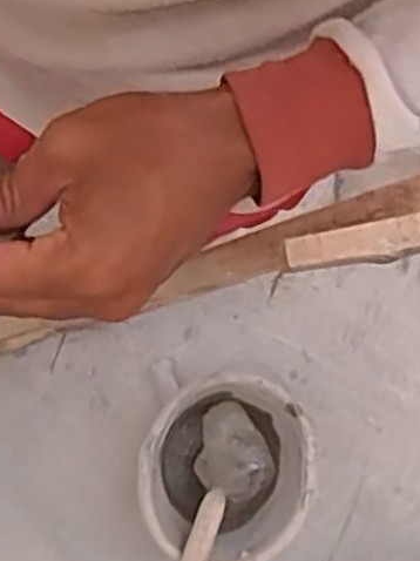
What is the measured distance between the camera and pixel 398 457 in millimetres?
1368

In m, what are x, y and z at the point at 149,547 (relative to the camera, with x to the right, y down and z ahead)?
(-0.092, 0.400, 1.345)

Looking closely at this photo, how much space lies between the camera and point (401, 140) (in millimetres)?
367

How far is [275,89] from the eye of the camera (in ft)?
1.178

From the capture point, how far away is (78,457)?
53.45 inches

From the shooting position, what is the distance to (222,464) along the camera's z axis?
48.21 inches

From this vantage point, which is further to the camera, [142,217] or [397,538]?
[397,538]

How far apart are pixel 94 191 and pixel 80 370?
1052 mm

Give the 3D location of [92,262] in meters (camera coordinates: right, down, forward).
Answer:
(-0.044, -0.007, 0.329)

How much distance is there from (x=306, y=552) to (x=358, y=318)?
36.1 cm

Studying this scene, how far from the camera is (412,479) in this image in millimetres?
1358

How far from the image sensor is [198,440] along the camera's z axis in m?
1.331

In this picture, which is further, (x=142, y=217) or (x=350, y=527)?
(x=350, y=527)

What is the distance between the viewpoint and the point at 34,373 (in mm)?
1347

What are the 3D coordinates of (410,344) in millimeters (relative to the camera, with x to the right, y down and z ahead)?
(309, 99, 1413)

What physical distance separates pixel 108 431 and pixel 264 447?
266 mm

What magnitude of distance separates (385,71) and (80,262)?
0.467 ft

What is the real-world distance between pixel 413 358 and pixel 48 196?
112.9 centimetres

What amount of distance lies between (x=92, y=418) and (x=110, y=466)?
3.09 inches

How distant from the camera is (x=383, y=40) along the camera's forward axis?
0.356m
